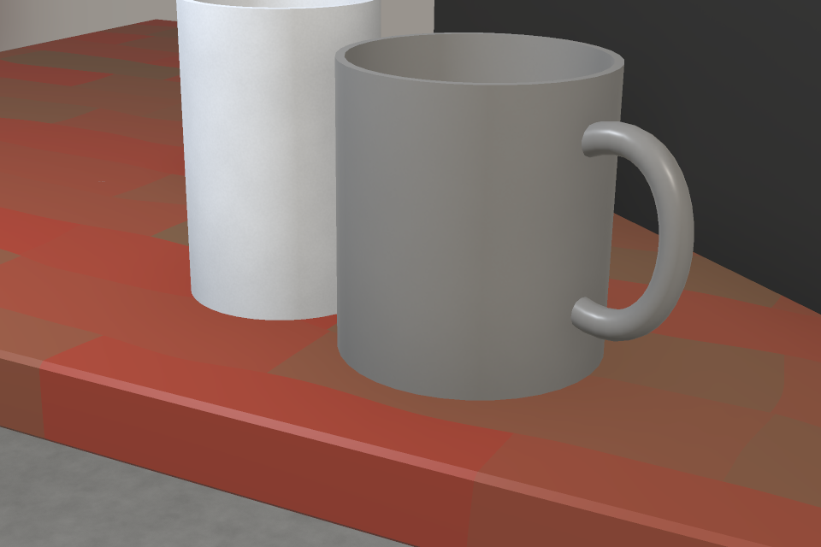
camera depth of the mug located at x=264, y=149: 42.7 cm
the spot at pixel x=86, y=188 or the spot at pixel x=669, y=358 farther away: the spot at pixel x=86, y=188
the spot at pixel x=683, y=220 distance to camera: 35.7 cm
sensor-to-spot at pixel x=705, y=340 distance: 43.7 cm
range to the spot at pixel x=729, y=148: 49.5 cm
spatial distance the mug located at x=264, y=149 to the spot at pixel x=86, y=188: 20.5 cm
